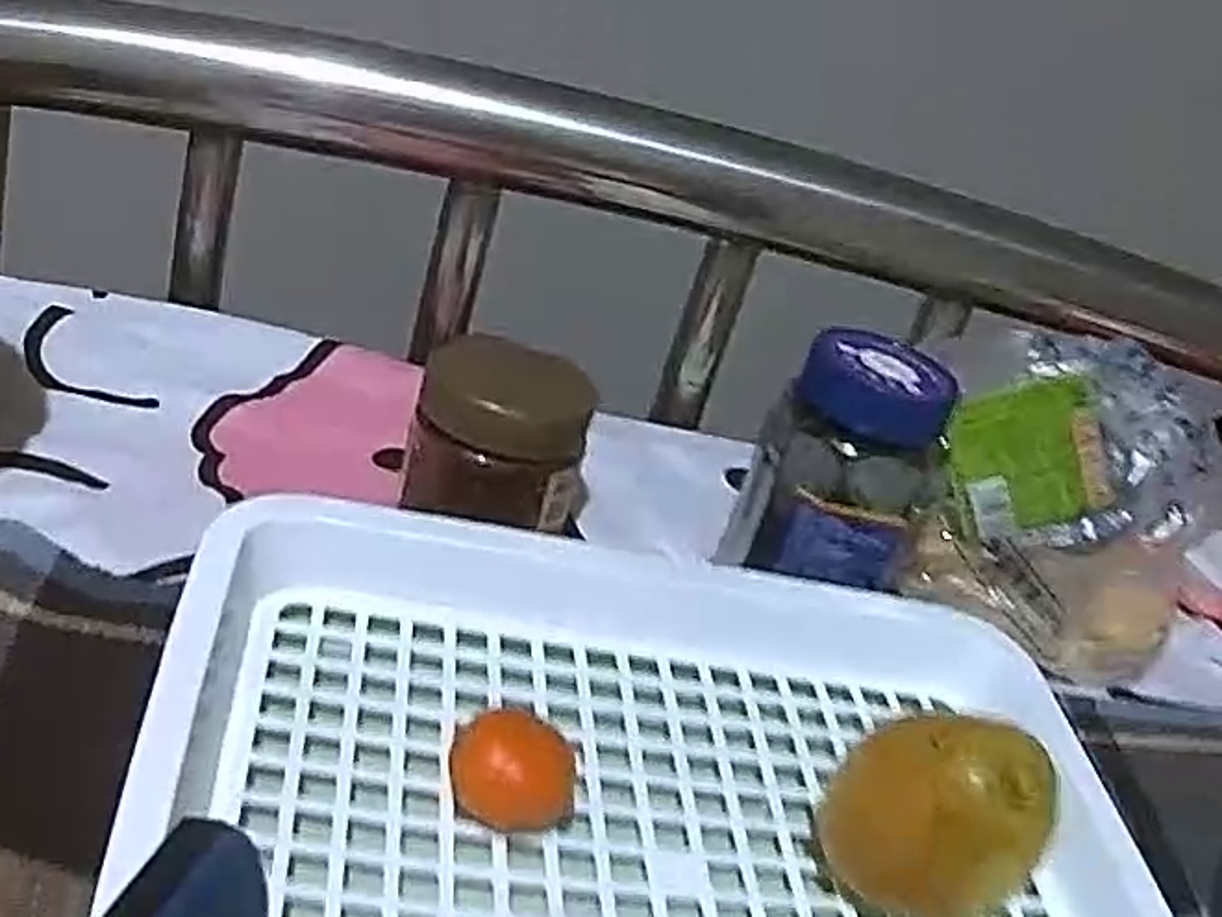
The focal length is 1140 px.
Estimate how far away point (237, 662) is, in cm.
33.7
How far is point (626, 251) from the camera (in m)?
1.66
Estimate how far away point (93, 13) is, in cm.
48.0
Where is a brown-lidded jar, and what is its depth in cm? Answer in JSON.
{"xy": [498, 421], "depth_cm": 42.7}
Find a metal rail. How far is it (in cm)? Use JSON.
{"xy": [221, 78], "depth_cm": 50.3}
